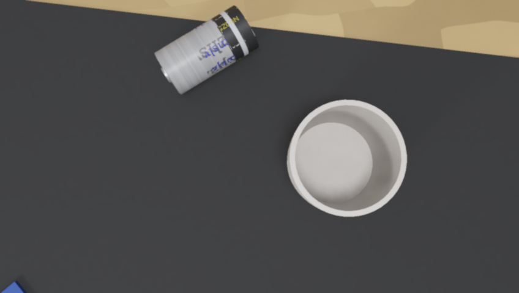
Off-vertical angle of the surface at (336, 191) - 90°
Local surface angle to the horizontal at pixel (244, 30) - 21°
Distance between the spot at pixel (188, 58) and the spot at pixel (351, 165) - 4 in
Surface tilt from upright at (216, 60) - 41°
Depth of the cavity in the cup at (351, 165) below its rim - 2 in
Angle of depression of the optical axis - 86°
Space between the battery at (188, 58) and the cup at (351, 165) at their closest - 2 in
